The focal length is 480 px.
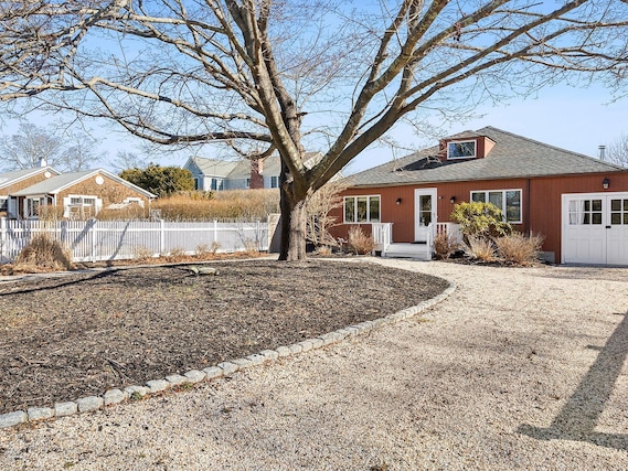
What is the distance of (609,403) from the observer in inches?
136

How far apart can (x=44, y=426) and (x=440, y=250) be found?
44.0ft

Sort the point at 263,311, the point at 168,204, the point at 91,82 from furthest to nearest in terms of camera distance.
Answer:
1. the point at 168,204
2. the point at 91,82
3. the point at 263,311

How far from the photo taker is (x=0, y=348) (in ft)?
13.7

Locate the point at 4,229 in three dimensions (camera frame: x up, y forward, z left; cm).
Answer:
(14, 1211, 782)

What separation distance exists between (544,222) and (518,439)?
13.7 metres

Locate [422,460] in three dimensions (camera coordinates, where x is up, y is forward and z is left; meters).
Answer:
(-1.22, 2.60, -0.59)

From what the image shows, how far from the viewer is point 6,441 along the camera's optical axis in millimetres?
2736

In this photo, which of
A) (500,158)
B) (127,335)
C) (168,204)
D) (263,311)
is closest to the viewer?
(127,335)

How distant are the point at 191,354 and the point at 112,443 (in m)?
1.51

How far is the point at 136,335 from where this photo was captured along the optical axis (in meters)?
4.62

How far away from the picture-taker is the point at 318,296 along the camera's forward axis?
22.4 ft

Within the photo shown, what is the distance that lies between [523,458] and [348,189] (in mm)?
16955

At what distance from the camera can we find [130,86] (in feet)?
29.7

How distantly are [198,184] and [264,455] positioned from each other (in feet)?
144

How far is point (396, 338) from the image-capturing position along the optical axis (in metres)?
5.33

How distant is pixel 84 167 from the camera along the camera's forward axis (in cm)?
4527

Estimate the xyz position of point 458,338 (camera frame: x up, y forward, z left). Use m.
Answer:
(-1.16, 5.41, -1.64)

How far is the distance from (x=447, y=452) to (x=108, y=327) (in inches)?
141

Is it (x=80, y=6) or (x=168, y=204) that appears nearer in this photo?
(x=80, y=6)

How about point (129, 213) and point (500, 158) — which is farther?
point (129, 213)

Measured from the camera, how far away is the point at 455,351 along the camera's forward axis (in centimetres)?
485

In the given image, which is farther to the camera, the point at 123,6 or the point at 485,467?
the point at 123,6
